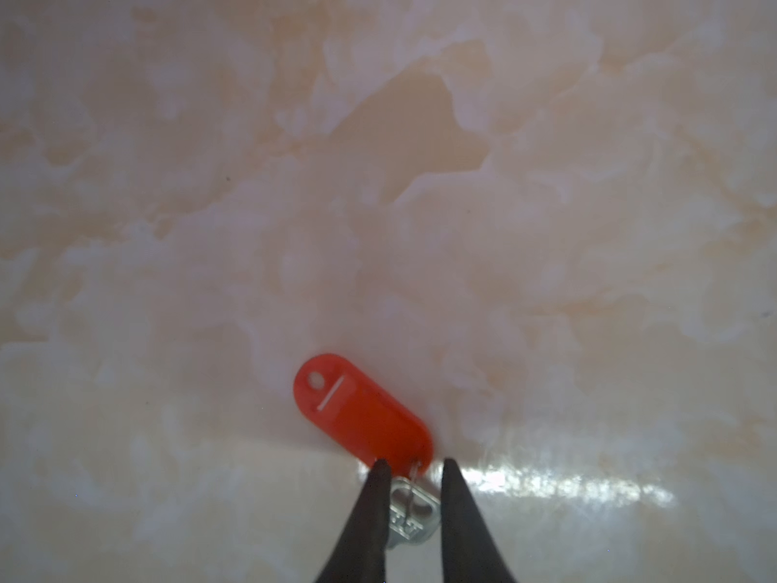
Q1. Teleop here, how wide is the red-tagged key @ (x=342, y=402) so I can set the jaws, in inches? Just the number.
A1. 0.8

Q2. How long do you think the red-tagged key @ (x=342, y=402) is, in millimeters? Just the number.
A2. 49

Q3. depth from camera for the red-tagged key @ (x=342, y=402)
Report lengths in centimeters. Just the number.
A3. 10.0

